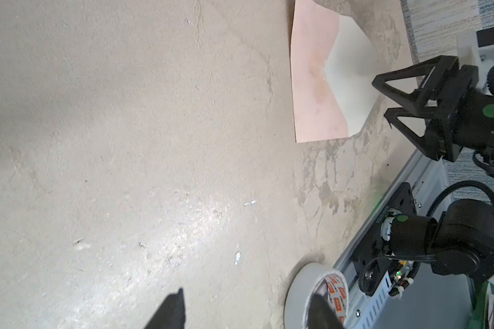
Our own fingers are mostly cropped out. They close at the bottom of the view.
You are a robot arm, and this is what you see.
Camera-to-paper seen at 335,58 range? Around 39.0 cm.
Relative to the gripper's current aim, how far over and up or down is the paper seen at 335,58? 12.6 cm to the right and 0.9 cm up.
